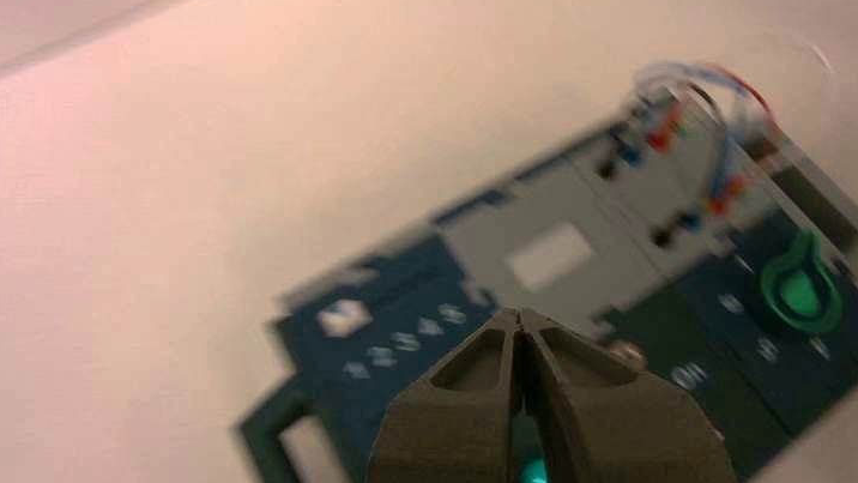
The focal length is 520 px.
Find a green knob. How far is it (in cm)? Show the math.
Location: (797, 283)
Edge pixels: (784, 253), (817, 335)
Size in pixels = sqrt((817 - 784)**2 + (335 - 253)**2) = 88 px
Physical size ~ 4.8 cm
Depth = focal length * physical size / size in pixels = 520 * 4.8 / 88 = 28.4 cm
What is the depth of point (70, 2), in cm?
46.3
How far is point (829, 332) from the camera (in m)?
0.304
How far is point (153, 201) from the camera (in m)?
0.406
